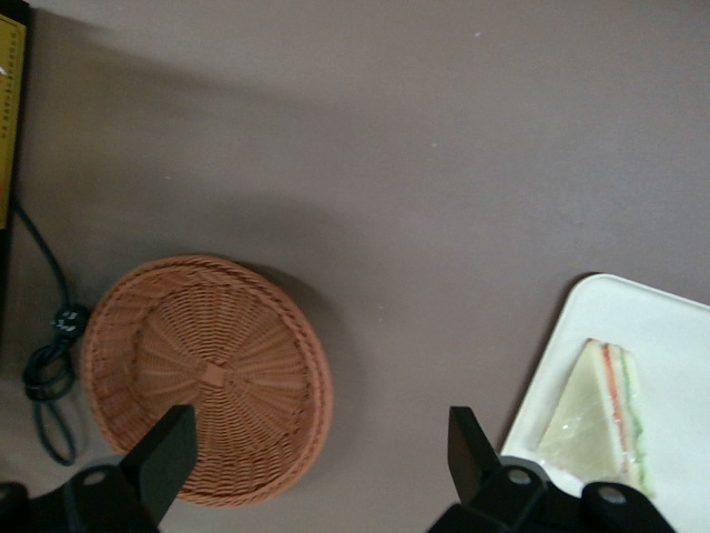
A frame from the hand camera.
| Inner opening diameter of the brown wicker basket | 26.9 cm |
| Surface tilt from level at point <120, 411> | 58 deg |
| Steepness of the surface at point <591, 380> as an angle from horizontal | 3 deg |
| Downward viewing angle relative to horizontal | 78 deg |
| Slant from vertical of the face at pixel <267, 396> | 88 deg |
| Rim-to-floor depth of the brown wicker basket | 4.7 cm |
